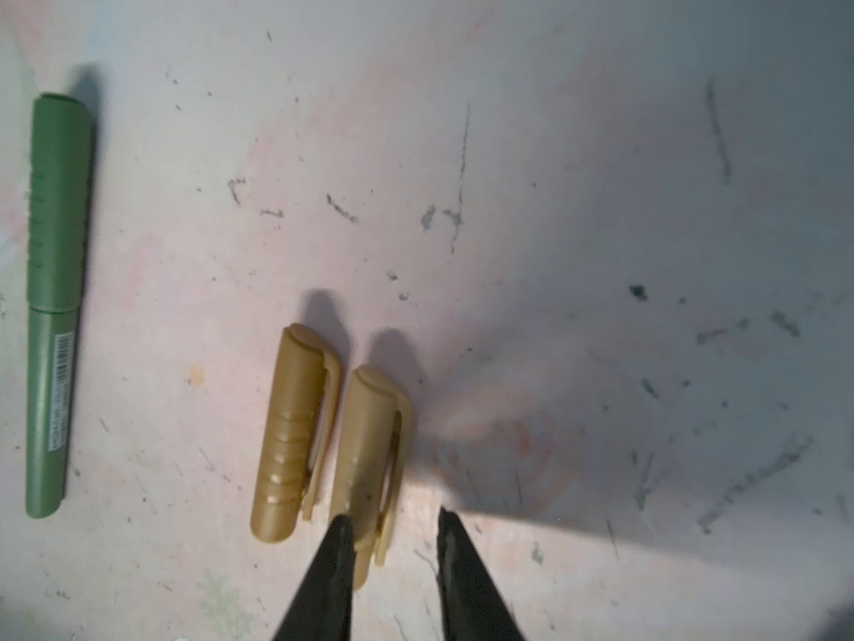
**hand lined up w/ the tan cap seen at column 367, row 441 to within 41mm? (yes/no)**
Yes

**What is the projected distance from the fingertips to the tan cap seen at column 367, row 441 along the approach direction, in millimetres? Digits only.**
11

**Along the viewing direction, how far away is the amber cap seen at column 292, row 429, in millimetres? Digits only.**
102

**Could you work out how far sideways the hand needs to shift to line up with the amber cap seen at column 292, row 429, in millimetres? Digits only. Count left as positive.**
24

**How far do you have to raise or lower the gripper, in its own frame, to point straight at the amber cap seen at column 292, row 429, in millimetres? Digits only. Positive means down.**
-16

